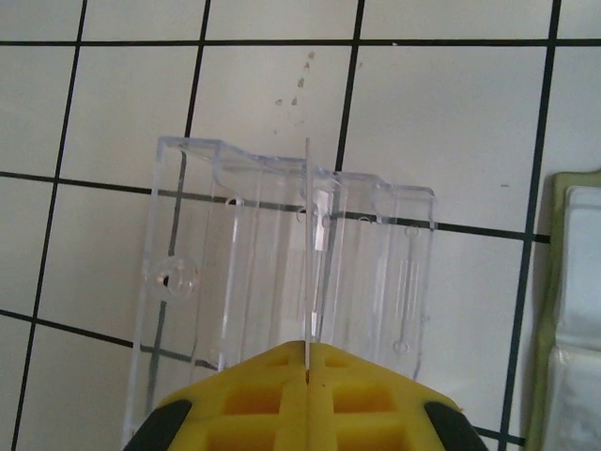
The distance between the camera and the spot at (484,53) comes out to 19.4 centimetres.
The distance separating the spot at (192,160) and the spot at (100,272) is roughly 9.9 centimetres.
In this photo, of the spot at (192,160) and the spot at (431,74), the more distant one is the spot at (192,160).
